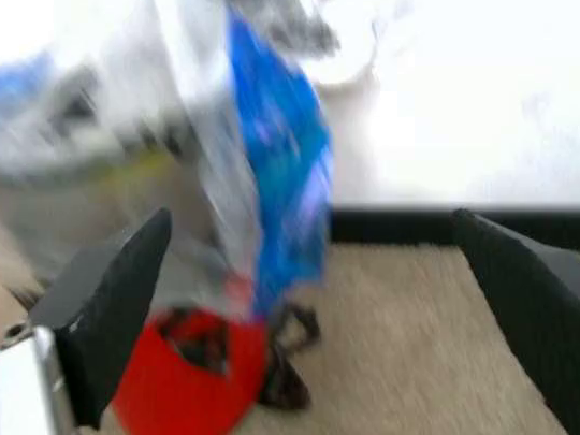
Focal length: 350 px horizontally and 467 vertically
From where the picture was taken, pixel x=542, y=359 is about 9 centimeters away.
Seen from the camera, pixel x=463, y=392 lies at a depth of 36 centimeters.
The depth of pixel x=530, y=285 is 9 centimeters.
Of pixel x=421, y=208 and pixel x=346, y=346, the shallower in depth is pixel x=346, y=346.
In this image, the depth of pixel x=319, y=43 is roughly 41 centimeters.
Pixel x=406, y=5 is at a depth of 39 centimeters.
